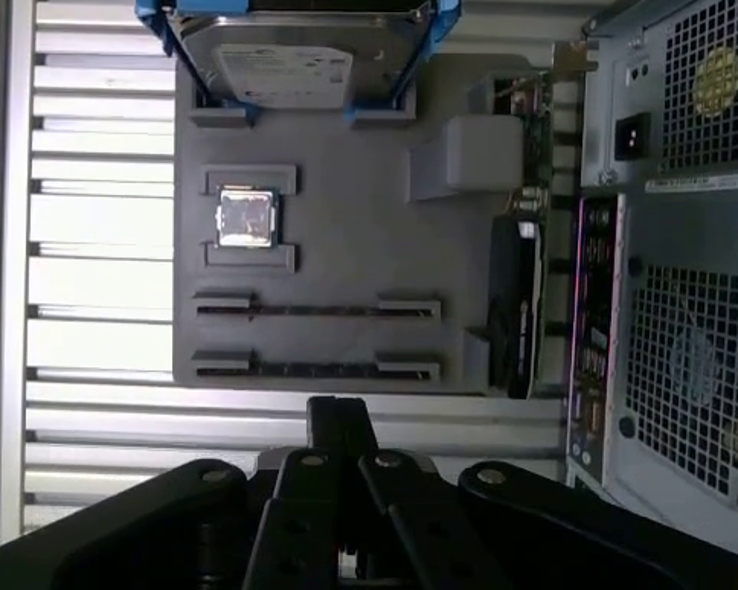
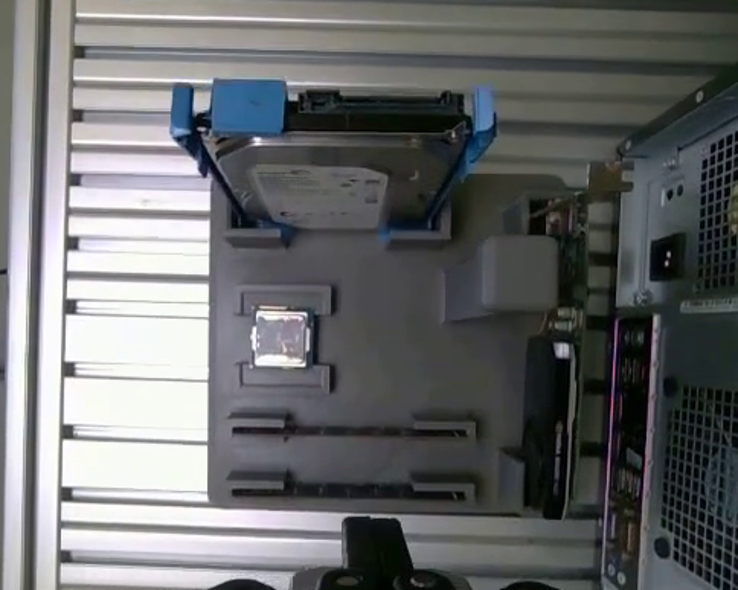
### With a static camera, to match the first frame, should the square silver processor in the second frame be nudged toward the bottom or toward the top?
toward the top

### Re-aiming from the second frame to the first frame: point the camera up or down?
down

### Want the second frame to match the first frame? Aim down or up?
down

